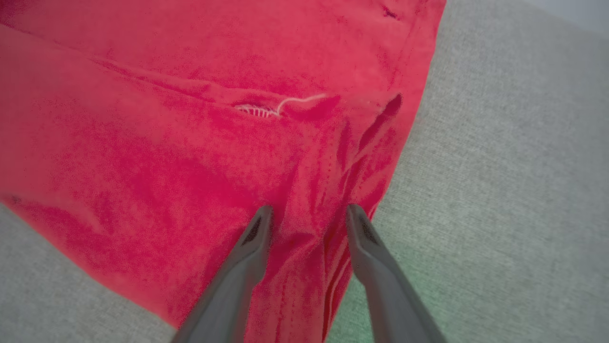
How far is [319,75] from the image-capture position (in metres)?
0.13

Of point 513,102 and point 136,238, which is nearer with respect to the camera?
point 136,238

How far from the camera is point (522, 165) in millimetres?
131

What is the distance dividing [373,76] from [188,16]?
0.12m

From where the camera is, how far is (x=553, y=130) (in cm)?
14.0

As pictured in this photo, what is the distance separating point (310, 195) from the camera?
0.357 feet

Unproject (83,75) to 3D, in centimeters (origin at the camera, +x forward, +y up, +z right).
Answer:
(12.6, 5.3, -12.1)

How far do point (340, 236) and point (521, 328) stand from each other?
0.320ft

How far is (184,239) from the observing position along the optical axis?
4.27 inches

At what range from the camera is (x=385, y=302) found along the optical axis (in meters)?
0.06

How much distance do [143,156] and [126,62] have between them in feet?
0.20

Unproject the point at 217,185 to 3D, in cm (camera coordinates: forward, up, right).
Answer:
(11.4, -0.7, -4.2)

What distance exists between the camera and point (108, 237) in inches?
4.25

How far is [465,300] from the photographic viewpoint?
110 mm

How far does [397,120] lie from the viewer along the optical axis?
128 mm

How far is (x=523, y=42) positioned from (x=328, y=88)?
0.517 ft

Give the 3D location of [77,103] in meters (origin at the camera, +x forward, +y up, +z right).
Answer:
(0.123, 0.036, -0.121)

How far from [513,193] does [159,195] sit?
183 millimetres

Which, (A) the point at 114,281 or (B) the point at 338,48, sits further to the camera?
(B) the point at 338,48

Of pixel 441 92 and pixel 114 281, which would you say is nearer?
pixel 114 281

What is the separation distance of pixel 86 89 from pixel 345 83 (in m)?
0.14
